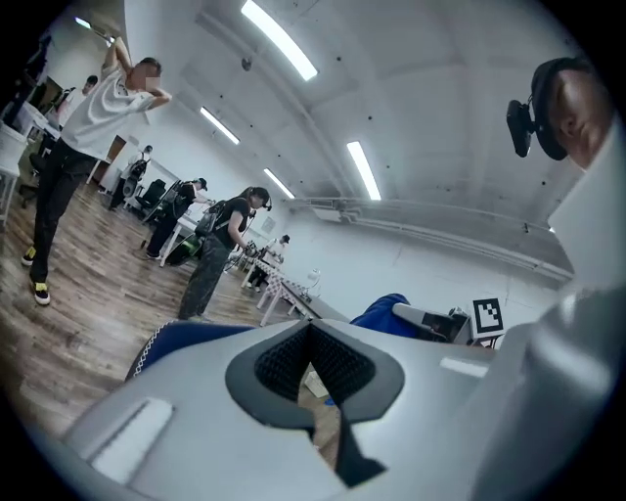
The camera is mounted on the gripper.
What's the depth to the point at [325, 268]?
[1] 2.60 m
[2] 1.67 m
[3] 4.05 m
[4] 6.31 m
[3] 4.05 m
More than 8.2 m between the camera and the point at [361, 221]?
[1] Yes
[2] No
[2] No
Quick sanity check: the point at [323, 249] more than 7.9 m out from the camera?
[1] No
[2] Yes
[1] No
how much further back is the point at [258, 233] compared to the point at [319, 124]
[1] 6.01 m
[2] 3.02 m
[2] 3.02 m
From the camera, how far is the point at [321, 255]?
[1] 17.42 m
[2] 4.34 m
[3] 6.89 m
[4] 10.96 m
[2] 4.34 m
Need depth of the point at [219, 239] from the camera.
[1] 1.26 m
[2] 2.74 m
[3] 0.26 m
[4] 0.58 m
[1] 1.26 m
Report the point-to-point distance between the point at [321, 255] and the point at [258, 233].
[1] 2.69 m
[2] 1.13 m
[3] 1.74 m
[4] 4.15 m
[1] 2.69 m
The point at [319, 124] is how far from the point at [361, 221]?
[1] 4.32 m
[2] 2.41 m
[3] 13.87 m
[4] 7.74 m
[2] 2.41 m
